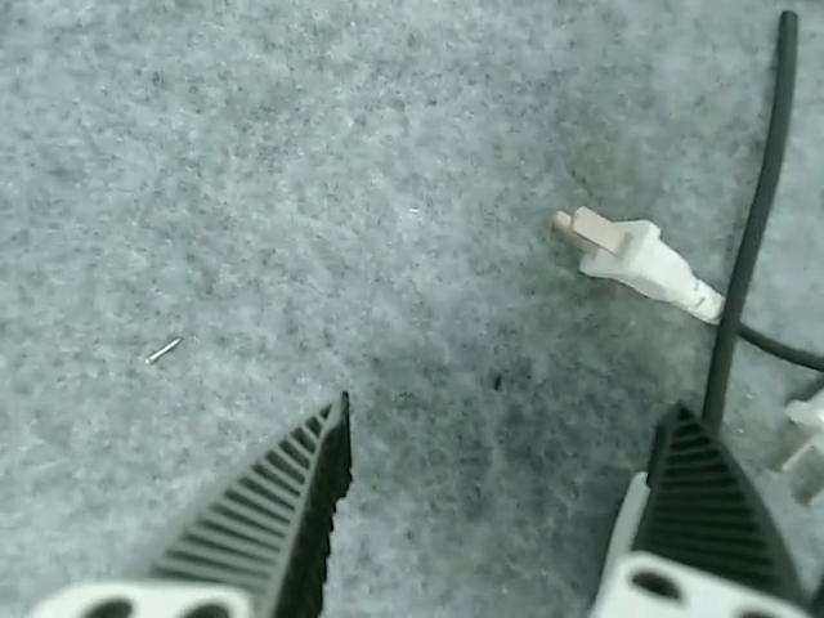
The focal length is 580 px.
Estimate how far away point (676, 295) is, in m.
0.15
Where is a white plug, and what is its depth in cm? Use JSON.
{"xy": [625, 251], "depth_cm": 14.1}
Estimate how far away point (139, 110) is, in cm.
15.3
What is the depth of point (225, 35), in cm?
15.7
